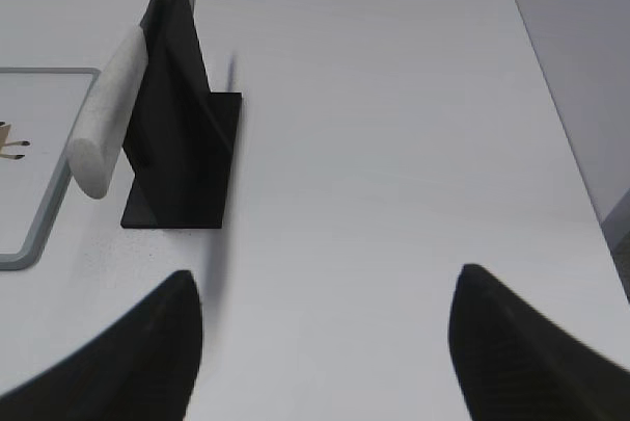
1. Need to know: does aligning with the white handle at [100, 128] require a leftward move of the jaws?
Yes.
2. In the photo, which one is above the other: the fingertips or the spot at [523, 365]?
The fingertips.
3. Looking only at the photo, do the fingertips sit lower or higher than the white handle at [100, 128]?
Lower.
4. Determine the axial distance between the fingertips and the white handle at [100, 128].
Approx. 15.7 cm.
